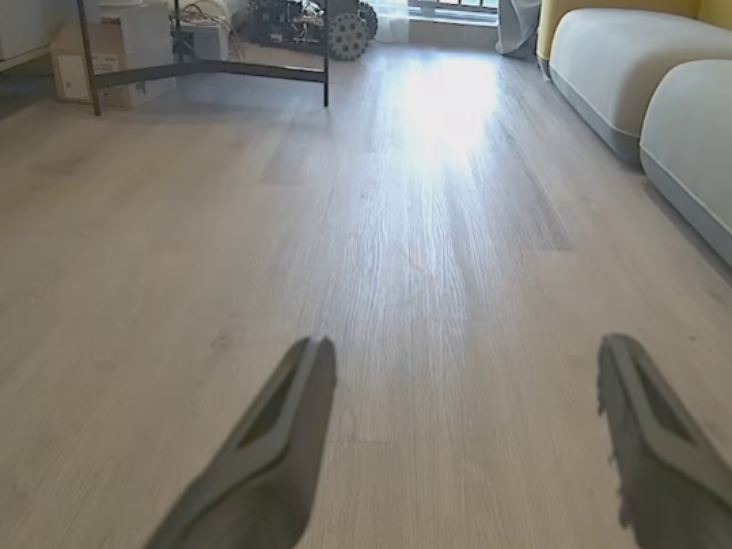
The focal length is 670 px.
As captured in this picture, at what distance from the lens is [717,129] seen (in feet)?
4.204

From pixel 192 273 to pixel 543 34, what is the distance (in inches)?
86.79

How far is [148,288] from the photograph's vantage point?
47.09 inches

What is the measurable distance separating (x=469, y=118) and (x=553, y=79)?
0.719 meters

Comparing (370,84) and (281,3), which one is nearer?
(370,84)

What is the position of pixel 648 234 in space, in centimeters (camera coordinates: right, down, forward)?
(64.2, -9.2, 145.0)

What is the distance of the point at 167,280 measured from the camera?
1223mm

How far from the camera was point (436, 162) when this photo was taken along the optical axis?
1.842m

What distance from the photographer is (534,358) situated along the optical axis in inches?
39.95

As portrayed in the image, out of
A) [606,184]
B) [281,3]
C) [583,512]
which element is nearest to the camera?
[583,512]

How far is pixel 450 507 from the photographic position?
2.470 ft

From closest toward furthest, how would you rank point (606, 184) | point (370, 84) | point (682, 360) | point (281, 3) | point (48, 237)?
point (682, 360)
point (48, 237)
point (606, 184)
point (370, 84)
point (281, 3)

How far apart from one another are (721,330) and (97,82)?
1.794 meters

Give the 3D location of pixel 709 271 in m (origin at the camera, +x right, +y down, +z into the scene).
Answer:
(0.707, -0.007, 1.291)

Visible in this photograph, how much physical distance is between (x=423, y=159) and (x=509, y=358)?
0.961 meters

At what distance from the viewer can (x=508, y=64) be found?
3168 mm

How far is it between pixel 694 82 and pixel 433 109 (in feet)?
3.442

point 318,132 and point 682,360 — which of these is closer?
point 682,360

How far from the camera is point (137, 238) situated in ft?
4.498

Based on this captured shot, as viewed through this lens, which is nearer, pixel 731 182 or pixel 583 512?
pixel 583 512

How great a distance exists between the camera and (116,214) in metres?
1.477

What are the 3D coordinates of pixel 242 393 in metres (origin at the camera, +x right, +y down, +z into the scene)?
(-0.164, 0.162, 0.946)

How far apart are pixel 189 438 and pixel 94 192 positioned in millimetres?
895
